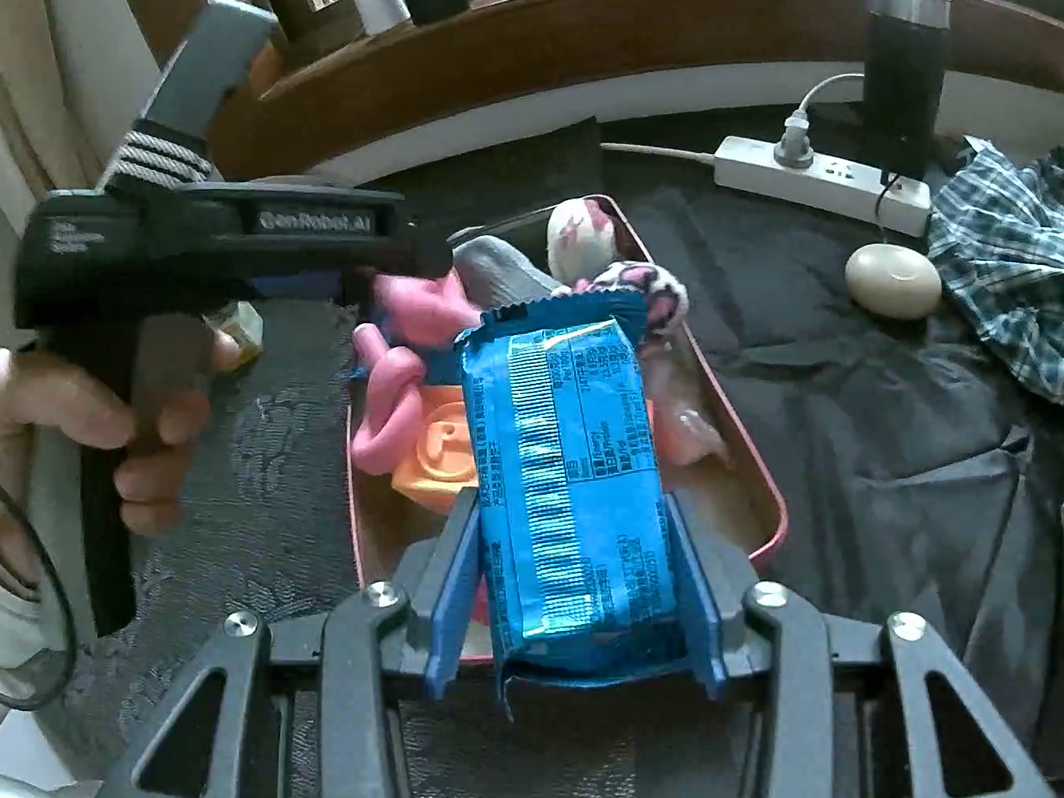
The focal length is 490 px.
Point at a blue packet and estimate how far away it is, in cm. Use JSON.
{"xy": [576, 556], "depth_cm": 10.2}
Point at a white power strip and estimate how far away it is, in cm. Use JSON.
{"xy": [833, 185], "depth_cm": 32.2}
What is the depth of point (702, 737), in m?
0.167
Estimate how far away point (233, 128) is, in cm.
43.2
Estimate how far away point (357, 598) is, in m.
0.076
